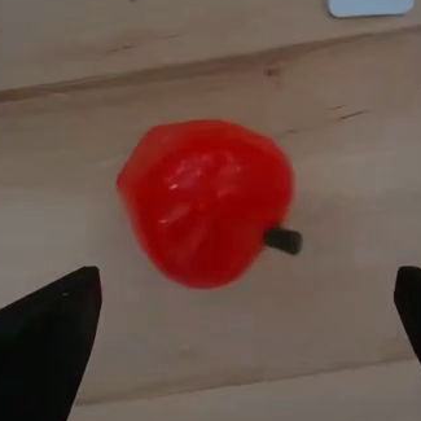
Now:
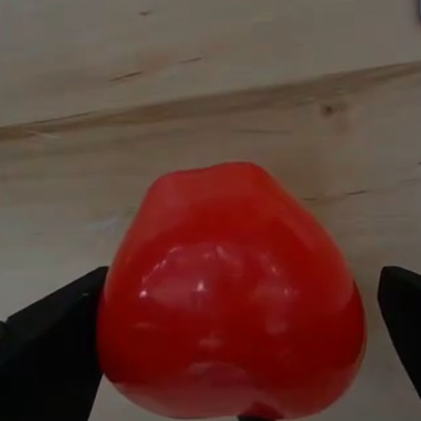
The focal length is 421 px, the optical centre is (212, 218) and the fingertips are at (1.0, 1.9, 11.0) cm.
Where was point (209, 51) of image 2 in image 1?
[183, 30]
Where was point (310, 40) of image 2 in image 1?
[255, 23]
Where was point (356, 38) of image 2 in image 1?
[286, 22]
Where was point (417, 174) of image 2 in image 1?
[330, 116]
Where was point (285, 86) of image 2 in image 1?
[239, 55]
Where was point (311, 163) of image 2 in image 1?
[259, 111]
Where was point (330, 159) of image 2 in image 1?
[272, 108]
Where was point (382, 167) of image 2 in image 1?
[307, 112]
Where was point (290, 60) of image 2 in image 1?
[242, 37]
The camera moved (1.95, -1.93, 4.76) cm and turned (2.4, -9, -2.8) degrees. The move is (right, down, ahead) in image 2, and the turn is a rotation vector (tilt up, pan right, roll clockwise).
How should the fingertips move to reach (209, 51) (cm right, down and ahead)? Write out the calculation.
In image 1: (183, 30)
Lens distortion: small
Without the rotation = (183, 30) rotated by (-2.4, 9, 2.8) degrees = (258, 51)
Parallax in x = 258 − 209 = 49 px
Pixels from centre = 258 − 212 = 46 px
Depth = (focal length × move right − pixels from centre × move ahead) ÷ parallax = (421 × 1.95 − 46 × 4.76) ÷ 49 = (820.95 − 218.96) ÷ 49 = 601.99 ÷ 49 = 12.3 cm
Right of the camera = (x − centre x) × depth ÷ focal length = (209 − 212) × 12.3 ÷ 421 = -0.1 cm
Down from the camera = (y − centre y) × depth ÷ focal length = (51 − 218) × 12.3 ÷ 421 = -4.9 cm
From the fingertips = (right, down, depth) − fingertips = (-0.1, -4.9, 12.3) − (1.0, 1.9, 11.0) = (-1.1, -6.8, 1.3) cm
Between the fingers? no
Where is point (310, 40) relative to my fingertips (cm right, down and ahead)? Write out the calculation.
In image 1: (255, 23)
Lens distortion: small
Without the rotation = (255, 23) rotated by (-2.4, 9, 2.8) degrees = (331, 42)
Parallax in x = 331 − 310 = 21 px
Pixels from centre = 331 − 212 = 119 px
Depth = (focal length × move right − pixels from centre × move ahead) ÷ parallax = (421 × 1.95 − 119 × 4.76) ÷ 21 = (820.95 − 566.44) ÷ 21 = 254.51 ÷ 21 = 12.1 cm
Right of the camera = (x − centre x) × depth ÷ focal length = (310 − 212) × 12.1 ÷ 421 = 2.8 cm
Down from the camera = (y − centre y) × depth ÷ focal length = (40 − 218) × 12.1 ÷ 421 = -5.1 cm
From the fingertips = (right, down, depth) − fingertips = (2.8, -5.1, 12.1) − (1.0, 1.9, 11.0) = (1.8, -7.0, 1.1) cm
Between the fingers? no
